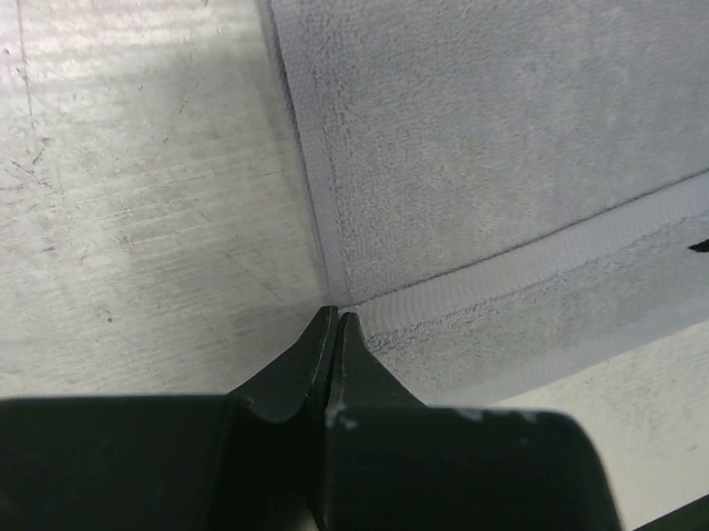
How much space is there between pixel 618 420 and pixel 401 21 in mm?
232

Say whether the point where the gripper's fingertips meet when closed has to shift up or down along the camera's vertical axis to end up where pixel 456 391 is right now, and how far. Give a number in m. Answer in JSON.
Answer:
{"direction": "down", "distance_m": 0.035}

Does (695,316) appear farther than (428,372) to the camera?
Yes

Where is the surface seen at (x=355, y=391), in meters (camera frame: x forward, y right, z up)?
(0.080, 0.001, -0.022)

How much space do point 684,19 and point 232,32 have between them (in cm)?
15.8

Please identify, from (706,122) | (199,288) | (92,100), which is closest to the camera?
(92,100)

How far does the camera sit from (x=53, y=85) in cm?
10.8

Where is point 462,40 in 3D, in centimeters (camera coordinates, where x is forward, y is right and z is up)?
(13.4, 3.4, 7.2)

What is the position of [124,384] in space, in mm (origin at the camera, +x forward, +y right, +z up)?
(142, -75, -38)

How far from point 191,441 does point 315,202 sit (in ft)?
0.37

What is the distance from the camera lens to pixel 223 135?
0.408 feet

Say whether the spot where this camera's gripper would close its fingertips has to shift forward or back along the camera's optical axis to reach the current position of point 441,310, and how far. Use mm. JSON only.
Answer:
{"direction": "forward", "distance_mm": 20}

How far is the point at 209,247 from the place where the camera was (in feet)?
0.44

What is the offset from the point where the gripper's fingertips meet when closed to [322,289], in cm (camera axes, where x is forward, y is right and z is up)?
(0.3, -0.5, 1.1)

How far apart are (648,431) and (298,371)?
253mm

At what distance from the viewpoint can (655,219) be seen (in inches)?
7.26

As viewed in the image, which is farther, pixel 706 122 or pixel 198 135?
pixel 706 122

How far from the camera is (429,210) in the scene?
153mm

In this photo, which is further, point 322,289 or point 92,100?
point 322,289

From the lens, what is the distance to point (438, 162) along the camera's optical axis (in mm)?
147

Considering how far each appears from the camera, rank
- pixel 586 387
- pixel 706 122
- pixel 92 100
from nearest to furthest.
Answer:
pixel 92 100, pixel 706 122, pixel 586 387

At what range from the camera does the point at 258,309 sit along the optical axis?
14.7 cm

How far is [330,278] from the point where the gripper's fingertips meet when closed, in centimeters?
1.5

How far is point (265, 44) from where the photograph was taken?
0.392 ft

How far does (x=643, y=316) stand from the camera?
0.21 m

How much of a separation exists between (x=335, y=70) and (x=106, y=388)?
0.12 m

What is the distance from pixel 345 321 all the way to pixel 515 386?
0.368ft
